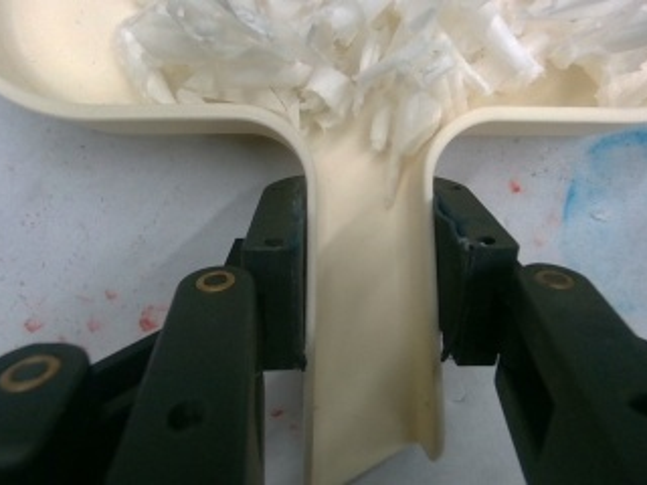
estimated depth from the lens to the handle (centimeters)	10
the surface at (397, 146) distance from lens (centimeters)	10
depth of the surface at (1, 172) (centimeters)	11
